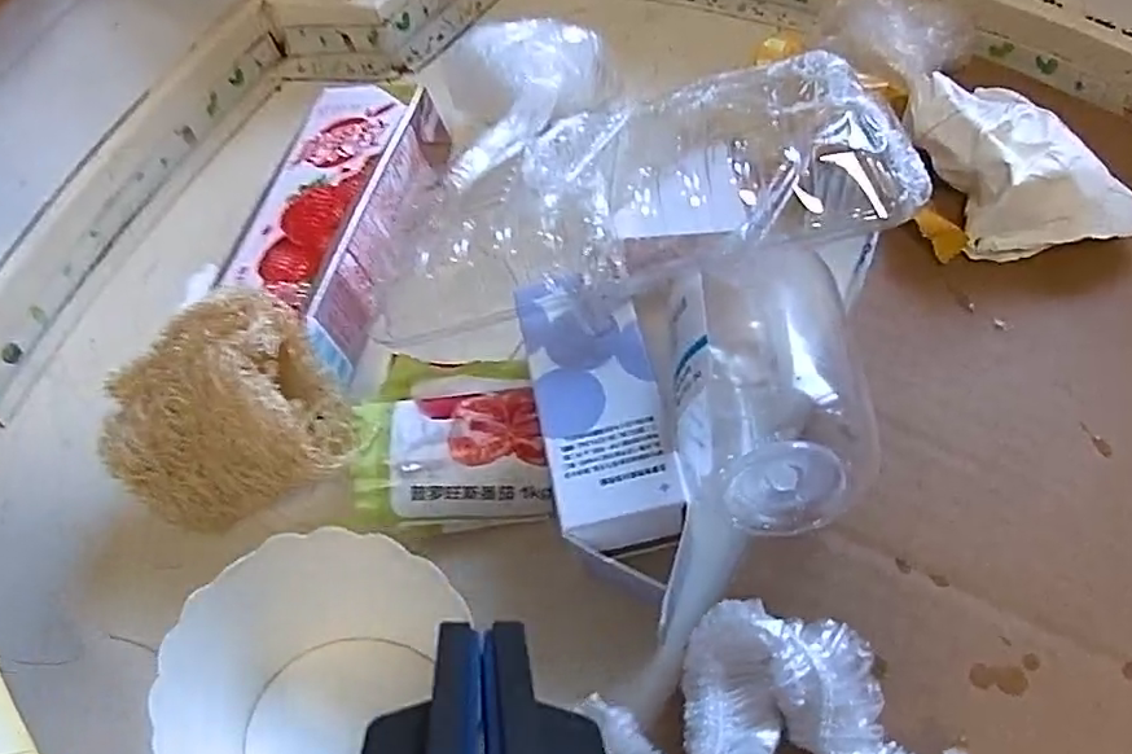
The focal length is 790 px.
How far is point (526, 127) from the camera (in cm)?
26.1
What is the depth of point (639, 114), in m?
0.244
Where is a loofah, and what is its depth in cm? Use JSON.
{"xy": [213, 413], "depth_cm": 23.0}
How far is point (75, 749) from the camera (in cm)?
25.6
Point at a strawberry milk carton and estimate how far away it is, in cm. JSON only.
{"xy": [332, 206], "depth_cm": 28.4}
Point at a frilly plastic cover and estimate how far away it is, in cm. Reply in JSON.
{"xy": [784, 711], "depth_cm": 18.4}
